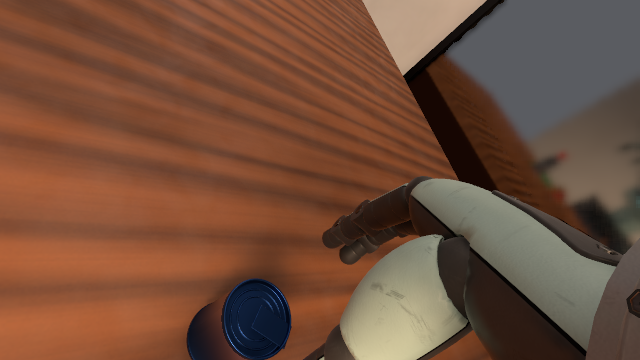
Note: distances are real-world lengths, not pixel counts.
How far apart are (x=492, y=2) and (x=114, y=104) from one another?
1.052m

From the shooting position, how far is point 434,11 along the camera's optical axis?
1.161m

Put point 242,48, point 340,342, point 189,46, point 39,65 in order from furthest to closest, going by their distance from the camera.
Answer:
point 242,48, point 189,46, point 39,65, point 340,342

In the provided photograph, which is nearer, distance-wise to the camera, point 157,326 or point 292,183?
point 157,326

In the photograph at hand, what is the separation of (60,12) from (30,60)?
0.066 metres

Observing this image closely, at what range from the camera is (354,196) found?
39.8 cm

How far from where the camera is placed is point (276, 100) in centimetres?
39.7

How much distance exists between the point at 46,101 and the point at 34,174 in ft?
0.194

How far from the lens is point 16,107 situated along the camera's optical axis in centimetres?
20.1

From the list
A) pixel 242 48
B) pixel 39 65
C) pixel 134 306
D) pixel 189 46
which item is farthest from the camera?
pixel 242 48

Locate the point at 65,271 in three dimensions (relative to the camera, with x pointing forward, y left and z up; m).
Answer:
(0.174, 0.141, -0.051)

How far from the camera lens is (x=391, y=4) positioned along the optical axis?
1323mm

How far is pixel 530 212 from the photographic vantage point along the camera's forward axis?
71 mm

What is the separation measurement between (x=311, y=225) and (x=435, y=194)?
0.232m

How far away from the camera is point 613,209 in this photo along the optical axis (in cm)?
66.9

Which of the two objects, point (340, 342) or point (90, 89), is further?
point (90, 89)

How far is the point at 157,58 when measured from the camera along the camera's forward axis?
303 millimetres

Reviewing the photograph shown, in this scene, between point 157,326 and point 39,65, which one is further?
point 39,65

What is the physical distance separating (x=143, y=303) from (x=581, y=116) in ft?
3.041

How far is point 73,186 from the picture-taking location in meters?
0.198

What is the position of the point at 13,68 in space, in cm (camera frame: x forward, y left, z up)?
(21.2, 20.7, 7.5)

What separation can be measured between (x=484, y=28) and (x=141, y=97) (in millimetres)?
1002

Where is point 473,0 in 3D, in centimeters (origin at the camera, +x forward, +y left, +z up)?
(105.4, -51.5, 60.3)
